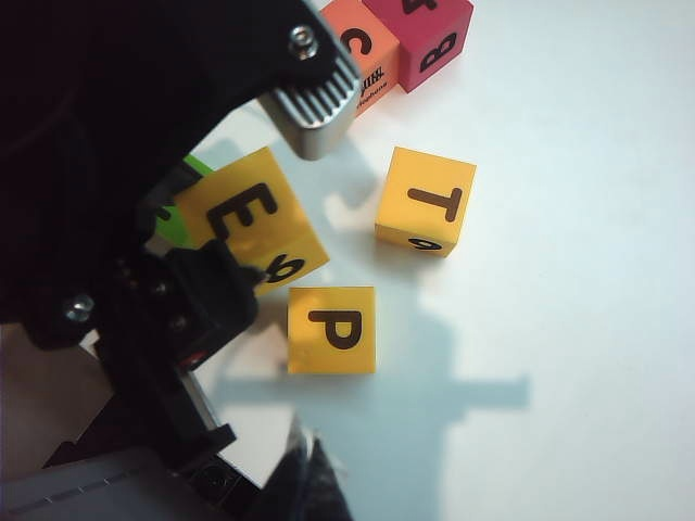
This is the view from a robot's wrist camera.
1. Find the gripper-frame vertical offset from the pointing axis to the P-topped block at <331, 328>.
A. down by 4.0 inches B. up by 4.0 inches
A. down by 4.0 inches
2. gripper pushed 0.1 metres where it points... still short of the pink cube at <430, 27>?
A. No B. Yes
B. Yes
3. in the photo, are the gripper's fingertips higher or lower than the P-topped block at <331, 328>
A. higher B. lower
B. lower
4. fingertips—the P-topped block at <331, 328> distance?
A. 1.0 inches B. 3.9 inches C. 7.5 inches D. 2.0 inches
C. 7.5 inches
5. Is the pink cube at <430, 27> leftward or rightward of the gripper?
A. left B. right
B. right
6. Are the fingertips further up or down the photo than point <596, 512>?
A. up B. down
A. up
